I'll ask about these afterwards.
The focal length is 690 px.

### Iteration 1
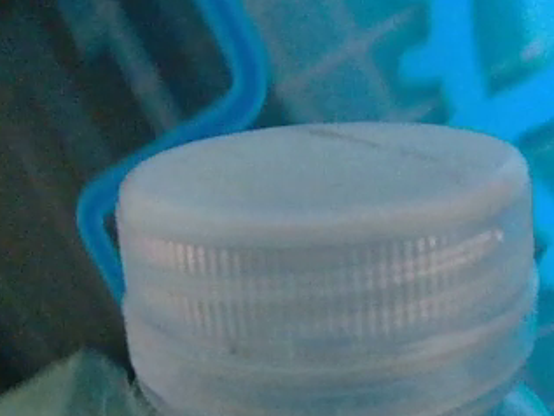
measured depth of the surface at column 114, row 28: 34.7 cm.
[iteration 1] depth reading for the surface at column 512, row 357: 6.3 cm.

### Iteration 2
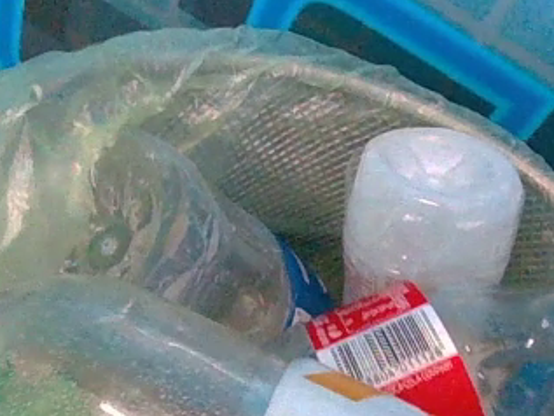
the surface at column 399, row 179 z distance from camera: 19.8 cm.
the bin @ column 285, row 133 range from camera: 23.0 cm.
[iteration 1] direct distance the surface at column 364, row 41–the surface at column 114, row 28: 12.8 cm.

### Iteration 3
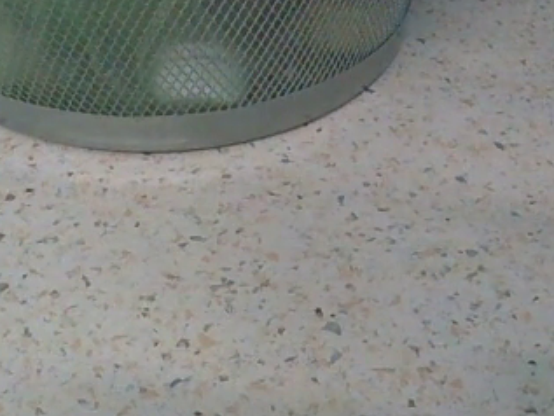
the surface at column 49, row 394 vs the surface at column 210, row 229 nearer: The surface at column 49, row 394.
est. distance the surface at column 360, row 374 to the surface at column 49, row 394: 8.4 cm.
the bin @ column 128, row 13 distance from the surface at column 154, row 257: 7.3 cm.
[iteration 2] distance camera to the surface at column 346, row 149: 23.6 cm.
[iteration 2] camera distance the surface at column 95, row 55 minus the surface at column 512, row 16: -5.0 cm.
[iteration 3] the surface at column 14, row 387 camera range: 18.7 cm.
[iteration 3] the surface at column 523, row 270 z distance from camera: 21.4 cm.
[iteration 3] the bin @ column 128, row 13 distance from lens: 20.5 cm.
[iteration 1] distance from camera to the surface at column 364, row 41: 29.5 cm.
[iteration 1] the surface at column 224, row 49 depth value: 32.5 cm.
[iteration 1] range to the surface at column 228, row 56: 32.5 cm.
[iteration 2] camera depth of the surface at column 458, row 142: 20.7 cm.
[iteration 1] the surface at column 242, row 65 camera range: 32.3 cm.
